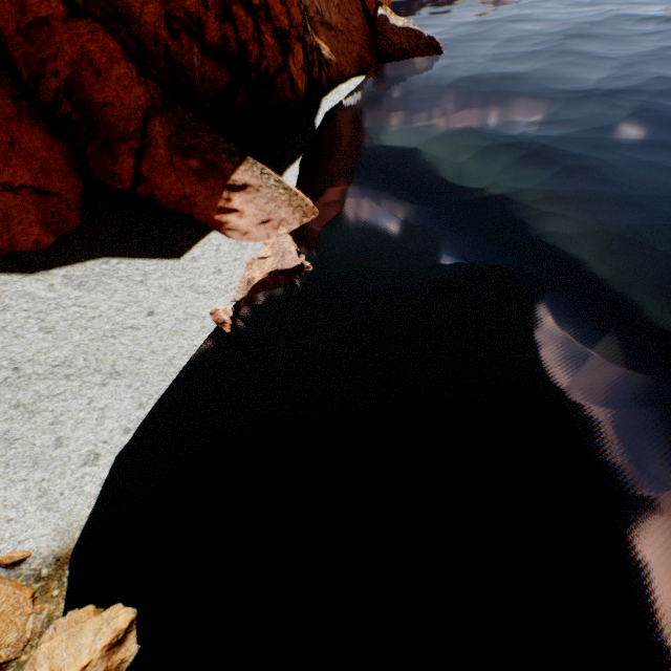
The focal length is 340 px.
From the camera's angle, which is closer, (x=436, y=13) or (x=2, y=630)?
(x=2, y=630)

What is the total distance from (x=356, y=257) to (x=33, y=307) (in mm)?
9007

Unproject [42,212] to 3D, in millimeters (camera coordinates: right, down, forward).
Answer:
(-8407, -3534, 9625)

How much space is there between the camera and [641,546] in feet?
18.9

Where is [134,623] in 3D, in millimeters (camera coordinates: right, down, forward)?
(-3324, 4765, 5555)

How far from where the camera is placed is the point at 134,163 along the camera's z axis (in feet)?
36.9

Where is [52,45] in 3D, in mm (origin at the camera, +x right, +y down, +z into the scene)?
(-8836, -9066, 10492)

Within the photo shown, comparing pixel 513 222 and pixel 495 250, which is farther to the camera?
pixel 513 222

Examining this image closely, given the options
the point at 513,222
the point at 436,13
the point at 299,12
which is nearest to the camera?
the point at 513,222

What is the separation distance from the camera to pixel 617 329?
28.2 ft

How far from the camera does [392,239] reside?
456 inches

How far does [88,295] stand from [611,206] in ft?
56.2

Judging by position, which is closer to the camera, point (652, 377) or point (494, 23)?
point (652, 377)

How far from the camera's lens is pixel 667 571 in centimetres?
552

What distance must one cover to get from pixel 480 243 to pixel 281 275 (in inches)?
261

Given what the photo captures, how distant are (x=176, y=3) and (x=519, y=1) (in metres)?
41.1

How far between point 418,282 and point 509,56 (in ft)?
81.9

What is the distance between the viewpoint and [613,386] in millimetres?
7645

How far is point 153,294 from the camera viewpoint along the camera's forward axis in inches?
381

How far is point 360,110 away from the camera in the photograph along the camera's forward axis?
63.0ft

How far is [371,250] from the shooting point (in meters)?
11.3

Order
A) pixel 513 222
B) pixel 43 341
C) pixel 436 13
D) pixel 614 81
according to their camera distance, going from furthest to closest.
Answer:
1. pixel 436 13
2. pixel 614 81
3. pixel 513 222
4. pixel 43 341

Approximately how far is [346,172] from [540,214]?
25.9ft
